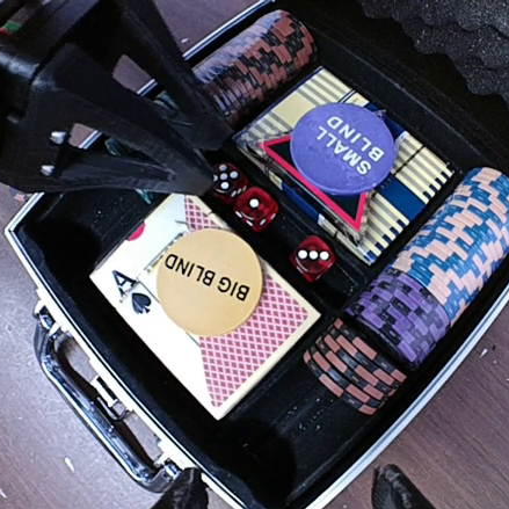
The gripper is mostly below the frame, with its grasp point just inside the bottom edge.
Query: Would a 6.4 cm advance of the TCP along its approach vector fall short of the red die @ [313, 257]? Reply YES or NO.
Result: YES.
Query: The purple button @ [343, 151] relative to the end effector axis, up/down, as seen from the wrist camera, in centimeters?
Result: Up by 7.1 cm.
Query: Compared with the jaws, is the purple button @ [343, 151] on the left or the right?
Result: Right.
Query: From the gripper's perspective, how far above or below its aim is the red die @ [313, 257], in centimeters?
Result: Up by 2.4 cm.
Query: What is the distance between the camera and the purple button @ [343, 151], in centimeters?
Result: 16.4 cm.
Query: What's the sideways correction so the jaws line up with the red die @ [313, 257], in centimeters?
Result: Right by 1.1 cm.
